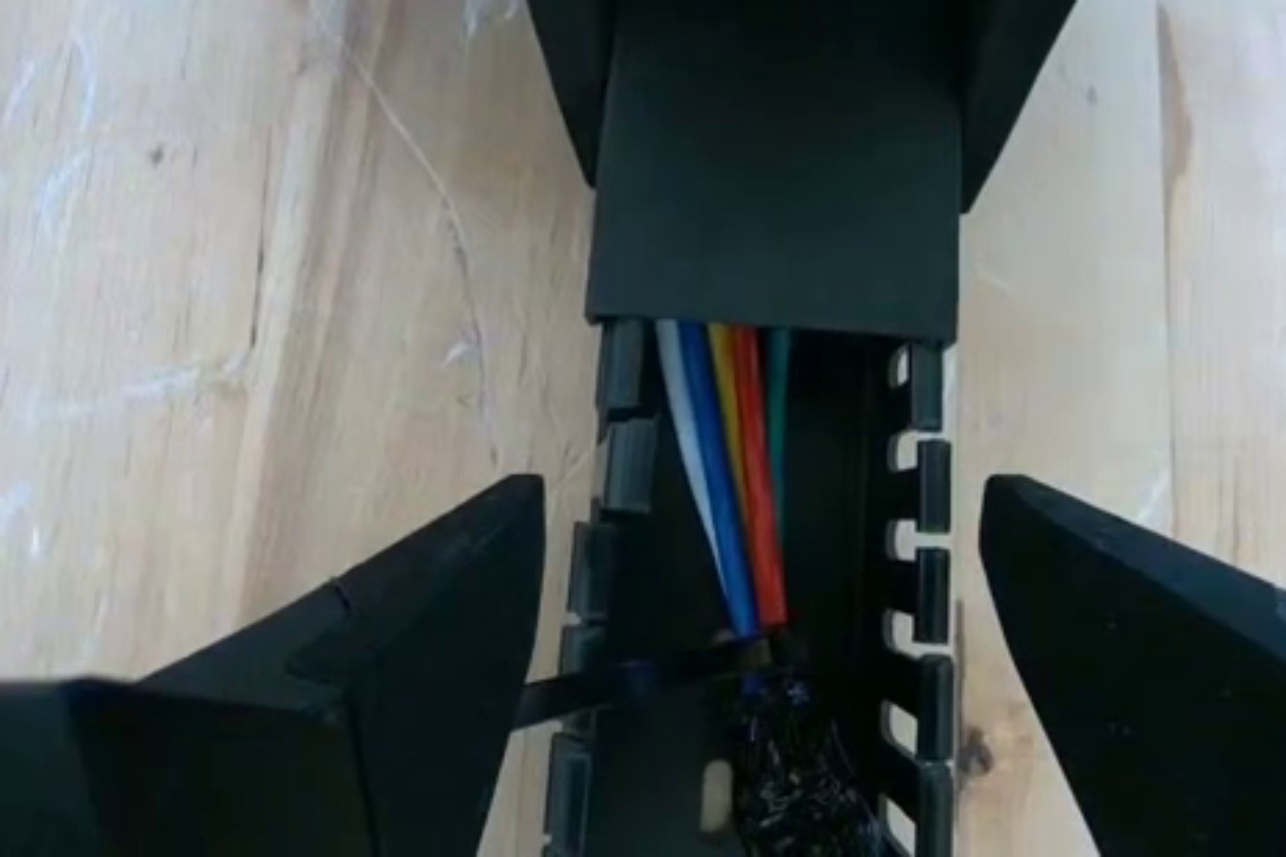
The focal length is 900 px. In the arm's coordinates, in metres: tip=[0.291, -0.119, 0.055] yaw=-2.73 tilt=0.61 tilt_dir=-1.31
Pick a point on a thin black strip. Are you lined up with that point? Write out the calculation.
Thin black strip: at (602, 680)
Spot straight below the gripper: (711, 539)
Gap right in the picture ≈ -0.016 m
Gap up in the picture ≈ -0.019 m
Picture right, in the arm's axes = (cos(yaw), sin(yaw)) = (cos(-2.73), sin(-2.73)) = (-0.916, -0.400)
Picture up, in the arm's axes = (-sin(yaw), cos(yaw)) = (0.400, -0.916)
Move = gap right × picture right + gap up × picture up = -0.016 × (-0.916, -0.400) + (-0.019) × (0.400, -0.916) = (0.007, 0.024) m
Goal = tip + move = (0.291, -0.119) + (0.007, 0.024) = (0.298, -0.095) m
Length of the move = √(0.007² + 0.024²) = 0.025 m
Lined up (within 0.02 m)? 0.025 ≥ 0.02, so no
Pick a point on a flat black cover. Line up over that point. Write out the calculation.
Flat black cover: at (780, 112)
Spot straight below the gripper: (711, 539)
Gap right in the picture ≈ 0.008 m
Gap up in the picture ≈ 0.058 m
Picture right, in the arm's axes = (cos(yaw), sin(yaw)) = (cos(-2.73), sin(-2.73)) = (-0.916, -0.400)
Picture up, in the arm's axes = (-sin(yaw), cos(yaw)) = (0.400, -0.916)
Move = gap right × picture right + gap up × picture up = 0.008 × (-0.916, -0.400) + 0.058 × (0.400, -0.916) = (0.016, -0.056) m
Goal = tip + move = (0.291, -0.119) + (0.016, -0.056) = (0.307, -0.175) m
Length of the move = √(0.016² + (-0.056)²) = 0.058 m
Lined up already (within 0.02 m)? 0.058 ≥ 0.02, so no
